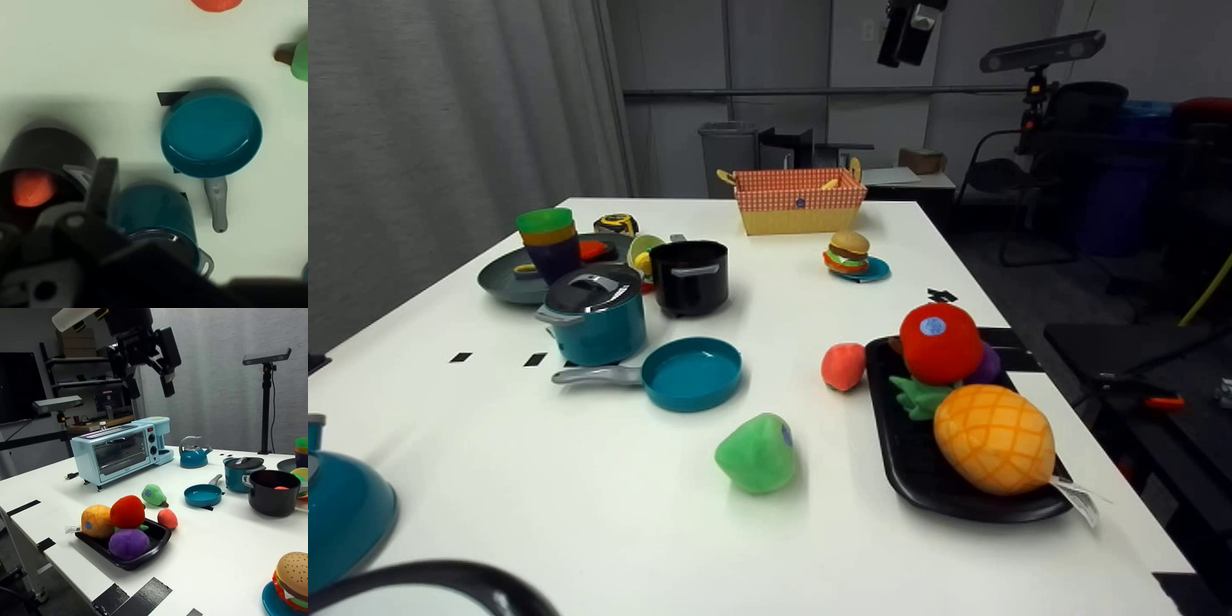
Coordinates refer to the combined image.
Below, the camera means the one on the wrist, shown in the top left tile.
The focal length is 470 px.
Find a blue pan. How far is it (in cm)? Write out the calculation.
Pixel: (212, 133)
Edges: (187, 175), (261, 124)
Apparent size = √((261 - 187)² + (175 - 124)²) = 90 px
Real size ≈ 10.4 cm
Depth = focal length · real size / apparent size = 470 · 10.4 / 90 = 54.3 cm
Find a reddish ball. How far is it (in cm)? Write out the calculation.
Pixel: (33, 188)
Edges: (12, 189), (55, 189)
Apparent size = 55 - 12 = 43 px
Real size ≈ 4.8 cm
Depth = focal length · real size / apparent size = 470 · 4.8 / 43 = 52.5 cm
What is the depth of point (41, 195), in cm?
52.1
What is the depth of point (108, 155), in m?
0.564
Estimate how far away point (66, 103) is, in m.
0.524
